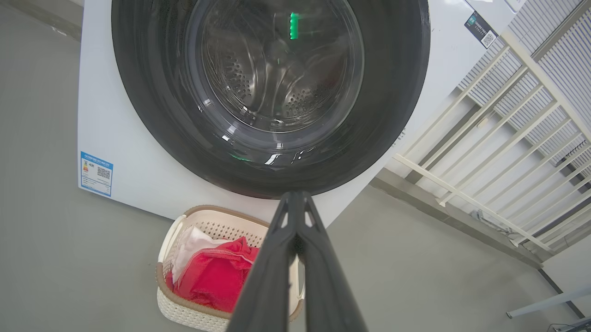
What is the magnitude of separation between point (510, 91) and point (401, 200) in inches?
35.94

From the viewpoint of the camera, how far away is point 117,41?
1.026ft

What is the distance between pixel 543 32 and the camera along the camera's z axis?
114.4 centimetres

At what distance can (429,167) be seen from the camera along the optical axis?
63.52 inches

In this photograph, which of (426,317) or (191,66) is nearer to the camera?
(191,66)

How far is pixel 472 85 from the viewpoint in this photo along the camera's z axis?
1.265 meters

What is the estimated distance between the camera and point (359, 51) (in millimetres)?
355

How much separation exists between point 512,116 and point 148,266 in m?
1.949

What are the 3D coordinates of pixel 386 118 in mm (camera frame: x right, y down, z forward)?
(156, -73, 386)

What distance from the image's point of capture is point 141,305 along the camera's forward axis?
0.411m

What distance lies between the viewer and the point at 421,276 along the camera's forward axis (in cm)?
97.0

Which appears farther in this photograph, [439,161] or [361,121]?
[439,161]

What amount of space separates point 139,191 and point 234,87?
0.328 m

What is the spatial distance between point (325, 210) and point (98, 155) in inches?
20.03

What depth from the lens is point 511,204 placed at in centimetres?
173.7

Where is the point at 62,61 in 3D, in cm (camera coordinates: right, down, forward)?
(-85.5, -36.8, 77.1)

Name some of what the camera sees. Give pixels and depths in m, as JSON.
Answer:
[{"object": "perforated steel drum", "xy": [277, 83], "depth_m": 0.423}, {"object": "white railing", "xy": [484, 152], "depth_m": 1.503}]

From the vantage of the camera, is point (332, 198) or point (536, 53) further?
point (536, 53)
